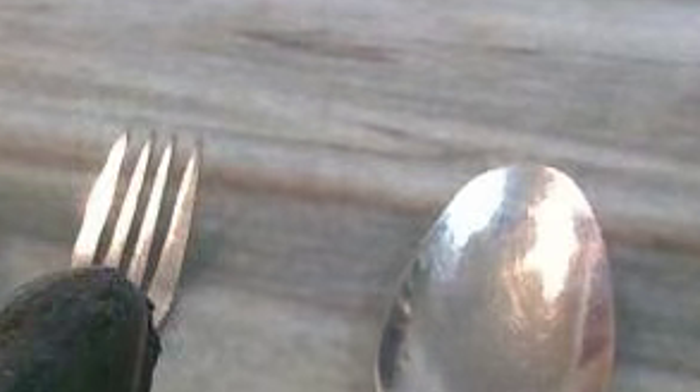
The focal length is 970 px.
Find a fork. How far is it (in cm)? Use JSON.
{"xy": [130, 240], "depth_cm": 19.1}
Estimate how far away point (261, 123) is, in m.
0.229
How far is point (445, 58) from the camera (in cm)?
25.7
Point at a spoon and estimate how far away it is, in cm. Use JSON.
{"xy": [498, 352], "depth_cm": 16.4}
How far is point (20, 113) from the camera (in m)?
0.226
